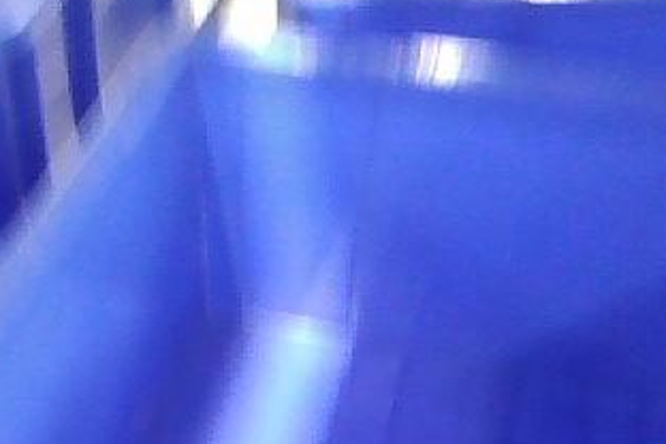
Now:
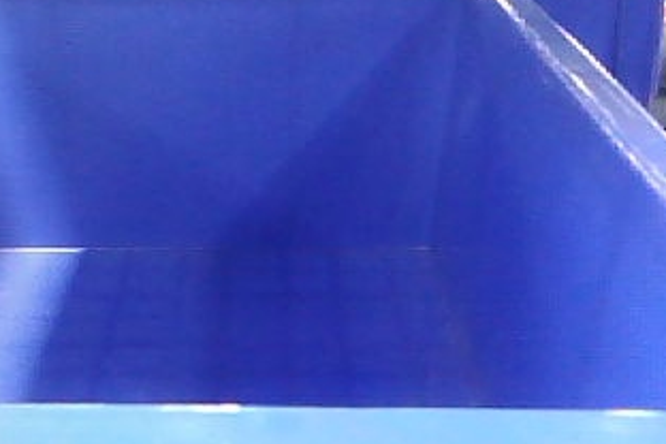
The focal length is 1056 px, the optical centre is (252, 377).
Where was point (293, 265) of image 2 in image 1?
[589, 420]
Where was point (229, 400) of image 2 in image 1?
out of view
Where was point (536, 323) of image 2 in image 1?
out of view
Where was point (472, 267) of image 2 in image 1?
out of view
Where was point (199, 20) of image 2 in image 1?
[545, 149]
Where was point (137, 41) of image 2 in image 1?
[465, 160]
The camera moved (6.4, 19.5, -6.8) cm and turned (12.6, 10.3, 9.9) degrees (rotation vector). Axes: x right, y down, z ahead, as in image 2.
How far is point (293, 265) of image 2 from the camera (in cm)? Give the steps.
Match in image 1: (589, 420)
Lens distortion: small
With the camera's turn undone = (589, 420) rotated by (-12.6, -10.3, -9.9) degrees = (418, 609)
Parallax in y = 609 − 265 = 344 px
Pixels from centre = 609 − 377 = 232 px
Depth = (focal length × move down − pixels from centre × move ahead) / parallax = (1056 × 19.5 − 232 × (-6.8)) / 344 = (20592 − (-1577.6)) / 344 = 22169.6 / 344 = 64.4 cm
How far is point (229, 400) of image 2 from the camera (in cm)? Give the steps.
Match in image 1: out of view, so can't triangulate
Depth ≈ 51.3 cm
